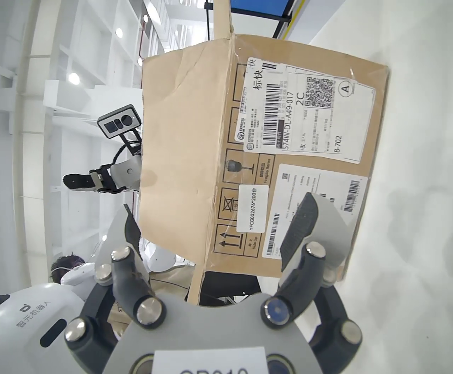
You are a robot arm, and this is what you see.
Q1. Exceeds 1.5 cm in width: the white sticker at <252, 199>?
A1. Yes.

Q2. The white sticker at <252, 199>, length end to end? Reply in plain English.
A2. 5.1 cm.

